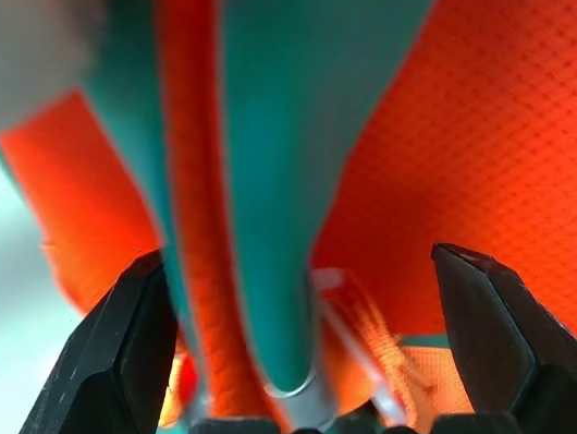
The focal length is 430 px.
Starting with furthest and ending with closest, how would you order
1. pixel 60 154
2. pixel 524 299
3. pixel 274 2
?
pixel 60 154 → pixel 524 299 → pixel 274 2

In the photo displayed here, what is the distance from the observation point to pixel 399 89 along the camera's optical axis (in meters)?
0.105

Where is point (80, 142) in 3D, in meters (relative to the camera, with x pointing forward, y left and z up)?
(0.125, 0.062, 0.022)

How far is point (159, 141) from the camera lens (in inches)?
2.89

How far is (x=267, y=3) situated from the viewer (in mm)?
62

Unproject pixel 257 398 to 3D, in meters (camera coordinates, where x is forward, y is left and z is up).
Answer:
(0.101, 0.007, -0.044)

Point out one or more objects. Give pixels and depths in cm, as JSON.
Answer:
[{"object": "teal strap", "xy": [260, 191], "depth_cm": 7.6}]

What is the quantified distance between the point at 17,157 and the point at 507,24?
14.1 cm

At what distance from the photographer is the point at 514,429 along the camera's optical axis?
0.059 metres

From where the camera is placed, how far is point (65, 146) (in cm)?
12.8

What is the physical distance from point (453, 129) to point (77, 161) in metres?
0.108

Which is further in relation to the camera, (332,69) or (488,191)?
(488,191)

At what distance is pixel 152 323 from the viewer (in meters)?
0.092

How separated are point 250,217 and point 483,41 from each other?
0.066m

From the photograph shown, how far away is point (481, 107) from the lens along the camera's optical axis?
4.12 inches

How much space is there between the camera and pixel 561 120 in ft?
0.335

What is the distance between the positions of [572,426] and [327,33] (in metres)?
0.076

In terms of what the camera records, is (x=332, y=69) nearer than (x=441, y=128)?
Yes
